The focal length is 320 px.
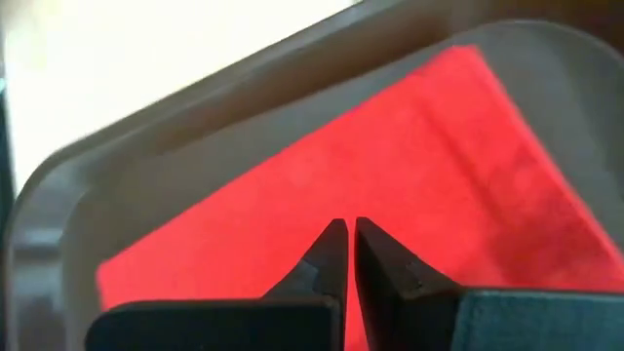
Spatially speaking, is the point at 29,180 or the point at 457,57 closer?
the point at 457,57

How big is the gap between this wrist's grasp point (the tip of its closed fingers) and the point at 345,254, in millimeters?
34

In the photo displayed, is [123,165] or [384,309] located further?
[123,165]

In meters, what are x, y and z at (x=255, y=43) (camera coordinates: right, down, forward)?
(-0.032, -0.070, 0.166)

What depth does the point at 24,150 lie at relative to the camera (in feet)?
0.735

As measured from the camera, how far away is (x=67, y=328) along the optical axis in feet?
0.628

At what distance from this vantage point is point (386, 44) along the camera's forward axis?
0.454 feet

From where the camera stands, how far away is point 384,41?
13.8 cm

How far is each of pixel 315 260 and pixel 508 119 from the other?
9.4 centimetres

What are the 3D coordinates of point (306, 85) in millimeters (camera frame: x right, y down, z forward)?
(-5, -44, 152)

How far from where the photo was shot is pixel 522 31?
12.2 centimetres

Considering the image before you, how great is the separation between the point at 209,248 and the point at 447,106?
0.125 metres

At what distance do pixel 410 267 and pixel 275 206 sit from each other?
3.36 inches

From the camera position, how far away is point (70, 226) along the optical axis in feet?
0.655

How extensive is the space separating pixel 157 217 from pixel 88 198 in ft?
0.193

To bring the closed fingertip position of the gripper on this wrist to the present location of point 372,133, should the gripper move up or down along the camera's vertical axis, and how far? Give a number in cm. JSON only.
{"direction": "up", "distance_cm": 3.7}

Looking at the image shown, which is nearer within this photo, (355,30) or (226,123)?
(355,30)

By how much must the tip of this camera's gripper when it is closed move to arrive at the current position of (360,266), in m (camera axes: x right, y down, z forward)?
(0.001, 0.006, -0.024)

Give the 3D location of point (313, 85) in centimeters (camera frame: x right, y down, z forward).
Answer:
(-0.2, -4.4, 15.1)

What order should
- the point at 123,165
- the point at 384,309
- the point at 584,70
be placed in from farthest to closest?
the point at 123,165
the point at 584,70
the point at 384,309

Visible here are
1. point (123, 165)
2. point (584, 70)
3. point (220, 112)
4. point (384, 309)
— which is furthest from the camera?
point (123, 165)

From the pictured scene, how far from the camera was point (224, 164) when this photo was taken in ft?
0.542

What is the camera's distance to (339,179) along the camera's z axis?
0.135m

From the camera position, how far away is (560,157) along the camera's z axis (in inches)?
4.50

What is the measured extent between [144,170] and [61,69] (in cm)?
11.0

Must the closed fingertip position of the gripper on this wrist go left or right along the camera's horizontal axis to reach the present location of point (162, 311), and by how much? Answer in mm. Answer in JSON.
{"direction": "left", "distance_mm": 27}

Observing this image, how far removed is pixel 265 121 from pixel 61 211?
15.1cm
